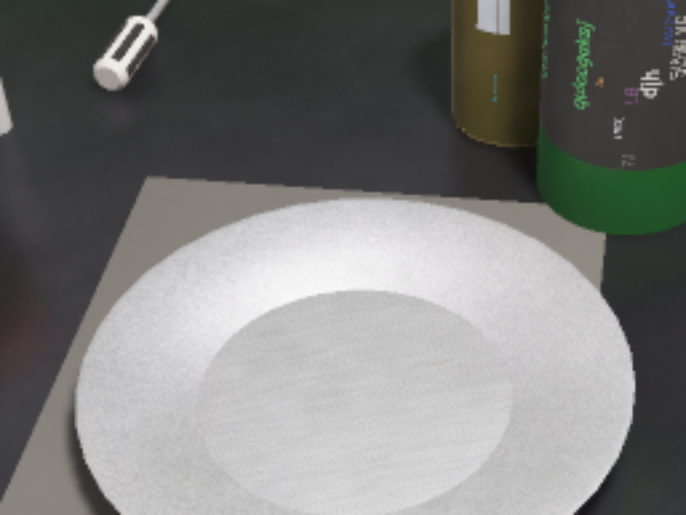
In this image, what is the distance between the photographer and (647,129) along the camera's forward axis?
70.1 cm

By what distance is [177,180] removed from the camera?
79.8 centimetres

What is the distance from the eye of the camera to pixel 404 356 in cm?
68.0

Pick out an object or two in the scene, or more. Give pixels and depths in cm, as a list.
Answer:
- plate (356, 398): 66.1 cm
- screwdriver (129, 46): 86.6 cm

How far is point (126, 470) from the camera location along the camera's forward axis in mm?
620

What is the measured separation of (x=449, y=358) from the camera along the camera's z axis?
0.677m

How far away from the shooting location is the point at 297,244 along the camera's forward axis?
0.731 meters
